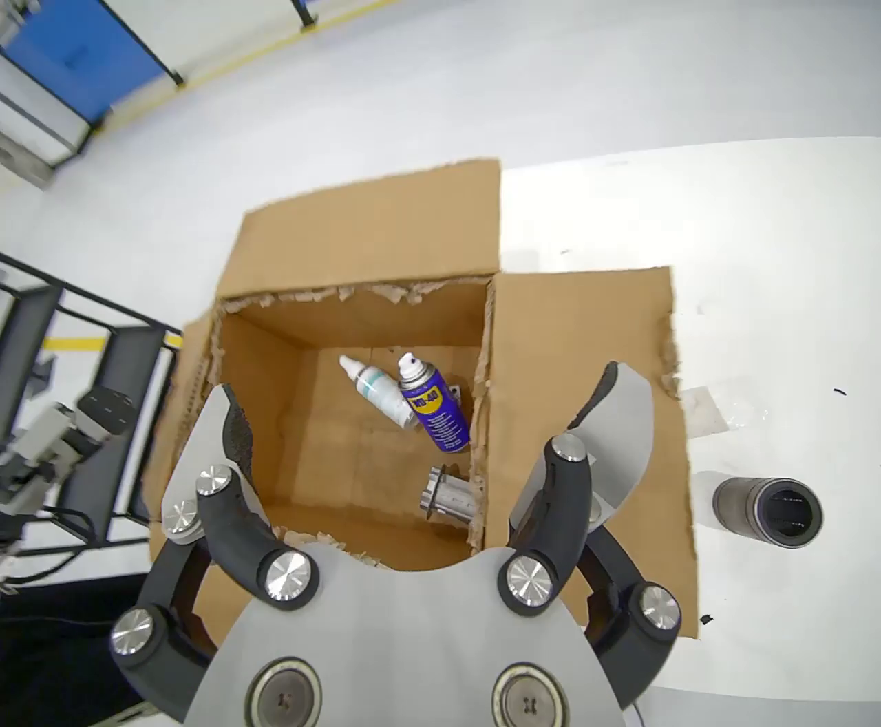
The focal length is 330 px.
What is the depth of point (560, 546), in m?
0.066
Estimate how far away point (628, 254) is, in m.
0.396
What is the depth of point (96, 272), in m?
2.107
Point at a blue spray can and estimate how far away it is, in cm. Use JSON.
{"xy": [434, 411], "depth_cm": 32.4}
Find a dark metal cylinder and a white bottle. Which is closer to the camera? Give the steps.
Dark metal cylinder: pixel (769, 513), depth ≈ 23.4 cm
White bottle: pixel (376, 390), depth ≈ 39.7 cm
Depths: 23.4 < 39.7
Answer: dark metal cylinder
